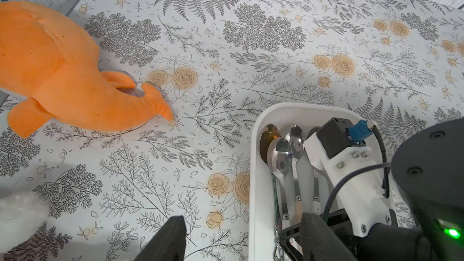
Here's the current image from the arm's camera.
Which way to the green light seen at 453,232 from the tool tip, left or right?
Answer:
right
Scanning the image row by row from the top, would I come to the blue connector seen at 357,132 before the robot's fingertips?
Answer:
yes
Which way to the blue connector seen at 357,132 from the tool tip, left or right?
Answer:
right
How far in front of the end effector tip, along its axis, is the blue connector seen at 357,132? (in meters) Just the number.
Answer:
0.104
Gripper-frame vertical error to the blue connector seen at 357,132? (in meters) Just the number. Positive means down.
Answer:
0.023
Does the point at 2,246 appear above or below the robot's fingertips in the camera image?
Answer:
below
